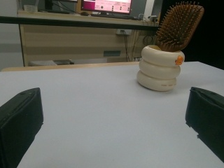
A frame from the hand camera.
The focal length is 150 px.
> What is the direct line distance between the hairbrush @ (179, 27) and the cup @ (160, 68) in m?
0.114
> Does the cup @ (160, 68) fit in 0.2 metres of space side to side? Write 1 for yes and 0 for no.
1
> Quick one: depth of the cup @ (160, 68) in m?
0.359
